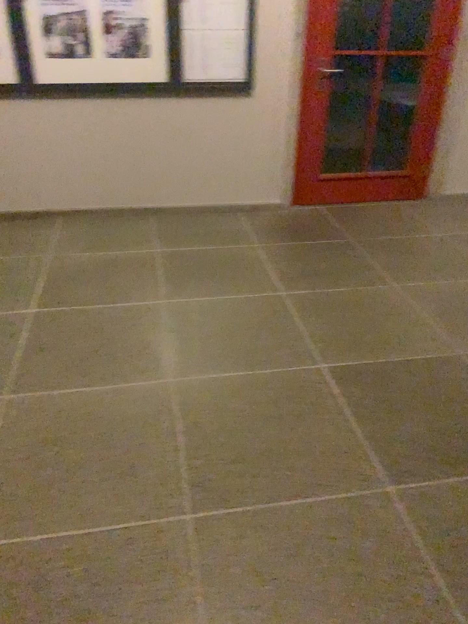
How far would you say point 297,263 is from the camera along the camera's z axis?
3.26m

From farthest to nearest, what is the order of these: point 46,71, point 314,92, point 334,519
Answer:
point 314,92 → point 46,71 → point 334,519

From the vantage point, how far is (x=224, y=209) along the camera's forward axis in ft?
13.2

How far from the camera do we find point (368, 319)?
8.79 feet

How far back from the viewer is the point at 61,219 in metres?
3.79

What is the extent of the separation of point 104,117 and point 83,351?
6.39 ft

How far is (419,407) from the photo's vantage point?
2.09m

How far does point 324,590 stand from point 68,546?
2.45 feet

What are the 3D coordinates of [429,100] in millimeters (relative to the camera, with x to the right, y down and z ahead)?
(1509, -1580, 3990)

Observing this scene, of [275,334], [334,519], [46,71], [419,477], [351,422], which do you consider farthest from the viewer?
[46,71]

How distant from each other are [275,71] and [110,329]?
2245mm

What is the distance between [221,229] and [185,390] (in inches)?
71.1

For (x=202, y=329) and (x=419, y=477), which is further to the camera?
(x=202, y=329)

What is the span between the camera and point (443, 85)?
397 centimetres

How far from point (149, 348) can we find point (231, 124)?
6.72ft

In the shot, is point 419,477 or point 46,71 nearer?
point 419,477

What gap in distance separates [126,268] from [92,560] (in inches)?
75.7

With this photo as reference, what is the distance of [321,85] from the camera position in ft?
12.4

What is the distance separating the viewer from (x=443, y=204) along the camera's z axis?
13.9 feet

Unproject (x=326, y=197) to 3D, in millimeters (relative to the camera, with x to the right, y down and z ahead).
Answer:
(757, -871, 4188)

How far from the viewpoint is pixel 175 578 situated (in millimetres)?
1449

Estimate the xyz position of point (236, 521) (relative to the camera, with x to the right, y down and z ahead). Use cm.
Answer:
(1, 67, 161)

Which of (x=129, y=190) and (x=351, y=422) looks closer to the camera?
(x=351, y=422)
